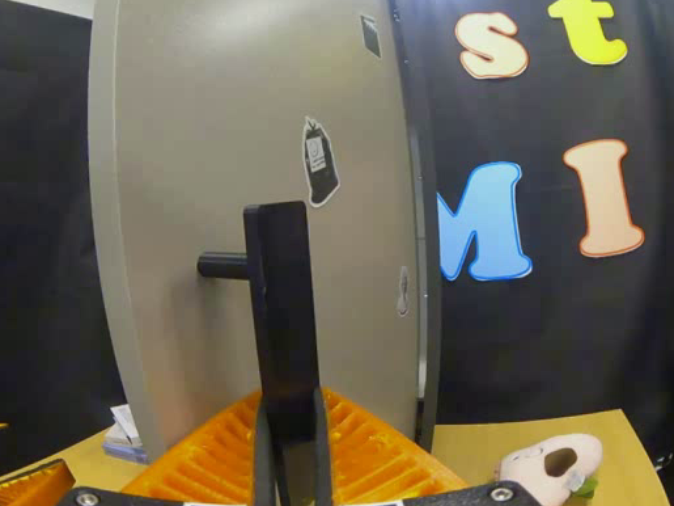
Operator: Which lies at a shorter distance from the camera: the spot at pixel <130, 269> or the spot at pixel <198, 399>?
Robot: The spot at pixel <130, 269>.
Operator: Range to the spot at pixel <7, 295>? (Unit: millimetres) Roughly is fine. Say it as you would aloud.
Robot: Seven hundred fourteen millimetres.
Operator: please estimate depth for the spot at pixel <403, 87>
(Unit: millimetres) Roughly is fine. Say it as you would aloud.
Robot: Three hundred ninety millimetres.
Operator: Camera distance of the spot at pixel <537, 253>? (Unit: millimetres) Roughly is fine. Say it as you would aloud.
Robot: Eight hundred sixty-eight millimetres.
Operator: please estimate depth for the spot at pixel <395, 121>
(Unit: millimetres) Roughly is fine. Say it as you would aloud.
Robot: Three hundred sixty-five millimetres.
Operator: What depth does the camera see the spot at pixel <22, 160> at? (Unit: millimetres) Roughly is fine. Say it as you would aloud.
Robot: Seven hundred nineteen millimetres.
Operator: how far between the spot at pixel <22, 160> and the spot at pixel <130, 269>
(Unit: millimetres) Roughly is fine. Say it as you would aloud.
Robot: Nine hundred seven millimetres.
